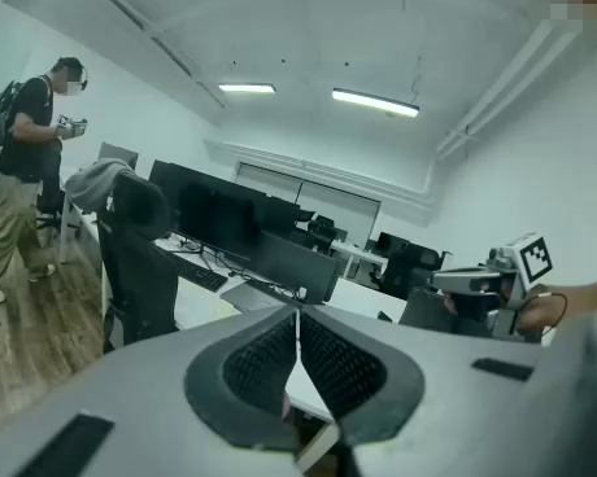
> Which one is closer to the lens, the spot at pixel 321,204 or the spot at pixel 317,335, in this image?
the spot at pixel 317,335
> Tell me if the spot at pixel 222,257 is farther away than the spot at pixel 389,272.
nope
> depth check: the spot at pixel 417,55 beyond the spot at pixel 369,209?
nope
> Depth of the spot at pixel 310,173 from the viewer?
3.80 m
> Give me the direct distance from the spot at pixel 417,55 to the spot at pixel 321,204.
3.15 m
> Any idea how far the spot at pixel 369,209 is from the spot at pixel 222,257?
3.38 m
